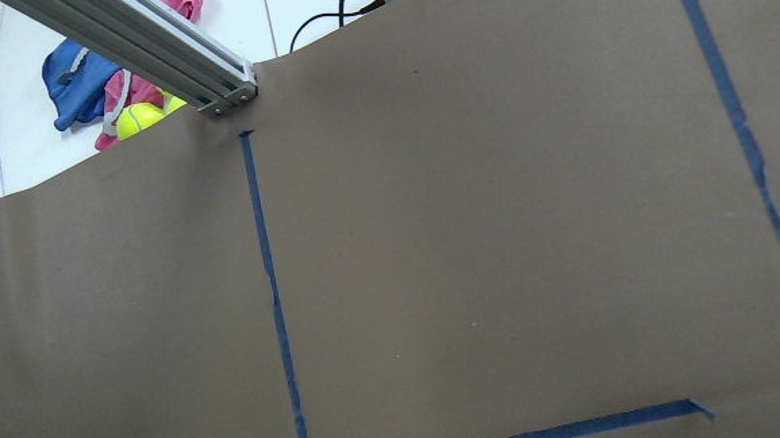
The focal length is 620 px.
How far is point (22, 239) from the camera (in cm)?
76.1
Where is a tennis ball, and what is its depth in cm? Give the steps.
Location: (137, 116)
Opposite edges: (116, 128), (155, 107)
Size in the image = sqrt((155 - 116)^2 + (128 - 107)^2) = 44 px
Real size ≈ 5.5 cm
Depth = focal length * real size / size in the image = 620 * 5.5 / 44 = 77.5 cm
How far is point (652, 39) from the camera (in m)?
0.47
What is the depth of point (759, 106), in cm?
43.5
